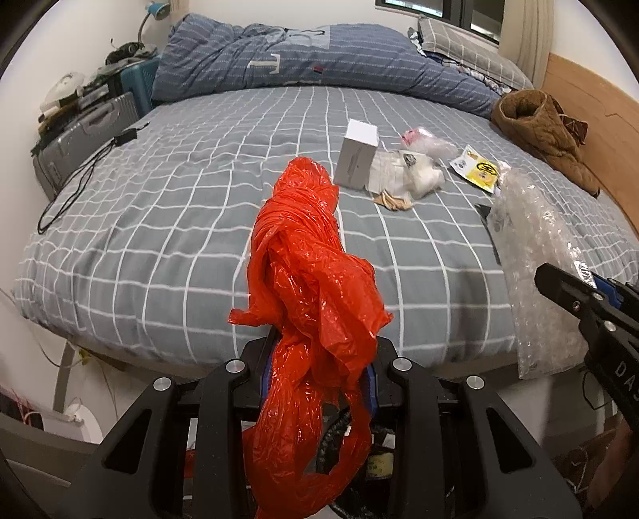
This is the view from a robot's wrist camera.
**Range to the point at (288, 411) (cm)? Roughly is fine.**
about 7 cm

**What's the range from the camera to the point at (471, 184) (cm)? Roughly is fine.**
about 33 cm

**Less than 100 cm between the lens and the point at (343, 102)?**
yes

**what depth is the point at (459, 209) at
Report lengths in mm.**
about 282 mm

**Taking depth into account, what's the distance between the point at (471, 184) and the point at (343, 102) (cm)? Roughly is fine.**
about 48 cm

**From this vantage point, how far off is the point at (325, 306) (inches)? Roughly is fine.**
about 3 in

